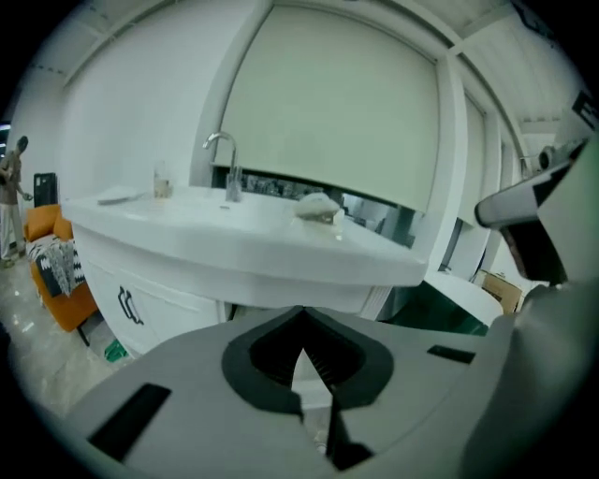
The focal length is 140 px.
far object the tap at column 233, row 184 vs the spot at column 187, row 241	The tap at column 233, row 184.
camera depth of the spot at column 258, row 144	69.1 centimetres.
the spot at column 190, row 317 distance to camera	23.3 centimetres.
farther one between the spot at column 428, row 244 and the spot at column 292, row 300	The spot at column 428, row 244.
the spot at column 316, row 198 depth value	53.4 centimetres.
